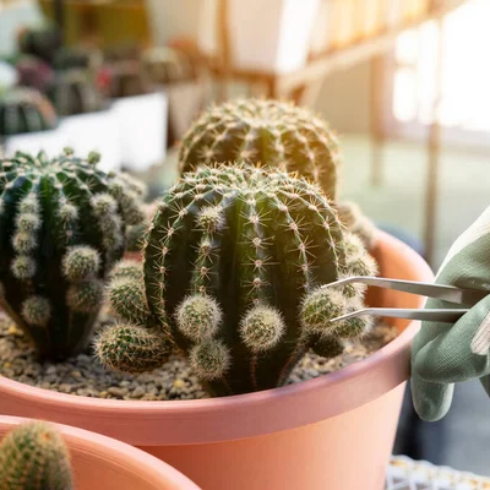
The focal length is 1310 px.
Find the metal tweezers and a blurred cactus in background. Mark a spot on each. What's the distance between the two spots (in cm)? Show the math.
Metal tweezers: pixel (419, 290), depth ≈ 68.6 cm
Blurred cactus in background: pixel (263, 141), depth ≈ 78.9 cm
Offset across the image ≈ 11.8 cm
Depth offset = 78.9 - 68.6 = 10.3 cm
Distance = √(offset across the image² + depth offset²) = √(11.8² + 10.3²) = 15.7 cm
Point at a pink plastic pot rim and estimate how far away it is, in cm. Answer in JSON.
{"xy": [196, 410], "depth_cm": 64.4}
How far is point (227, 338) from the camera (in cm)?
67.4
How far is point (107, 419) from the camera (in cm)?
64.8
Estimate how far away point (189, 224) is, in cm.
67.2
